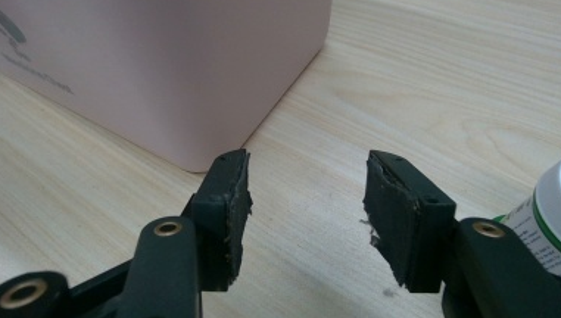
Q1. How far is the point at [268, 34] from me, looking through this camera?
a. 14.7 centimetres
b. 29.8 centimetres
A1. a

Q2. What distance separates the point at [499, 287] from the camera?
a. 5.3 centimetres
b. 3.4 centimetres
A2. a

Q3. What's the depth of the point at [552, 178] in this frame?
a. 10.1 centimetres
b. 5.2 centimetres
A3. a

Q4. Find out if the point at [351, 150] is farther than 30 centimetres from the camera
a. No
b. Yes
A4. a

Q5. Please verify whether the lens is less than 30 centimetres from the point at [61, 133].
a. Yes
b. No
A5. a

